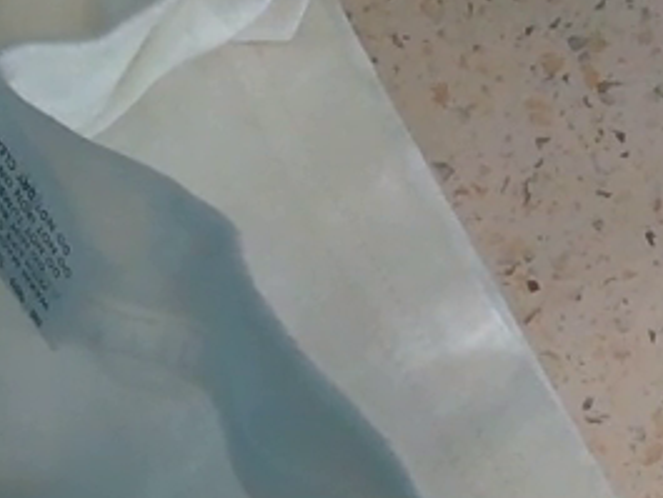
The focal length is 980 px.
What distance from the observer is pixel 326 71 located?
17.6 centimetres

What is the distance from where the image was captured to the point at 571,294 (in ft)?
0.530

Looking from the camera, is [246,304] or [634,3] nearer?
[246,304]

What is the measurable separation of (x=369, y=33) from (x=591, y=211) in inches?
1.99

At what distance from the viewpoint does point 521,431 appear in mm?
157

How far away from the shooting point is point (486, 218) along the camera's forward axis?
0.547 ft

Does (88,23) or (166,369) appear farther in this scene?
(88,23)

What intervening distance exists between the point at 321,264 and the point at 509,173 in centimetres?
3.6

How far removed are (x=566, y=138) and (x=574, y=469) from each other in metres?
0.057

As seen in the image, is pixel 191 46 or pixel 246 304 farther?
pixel 191 46

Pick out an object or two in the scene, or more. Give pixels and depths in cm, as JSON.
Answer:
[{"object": "small white printed label", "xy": [16, 218], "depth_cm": 14.8}]

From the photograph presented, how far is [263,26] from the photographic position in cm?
17.7

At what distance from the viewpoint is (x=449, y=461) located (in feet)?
0.516

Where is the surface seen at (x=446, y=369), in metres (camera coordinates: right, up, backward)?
(0.019, -0.020, -0.161)

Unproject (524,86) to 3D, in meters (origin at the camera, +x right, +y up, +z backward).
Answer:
(0.034, 0.028, -0.171)

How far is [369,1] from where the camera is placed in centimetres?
17.9

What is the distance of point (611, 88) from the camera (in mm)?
169

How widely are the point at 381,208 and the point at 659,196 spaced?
48 millimetres
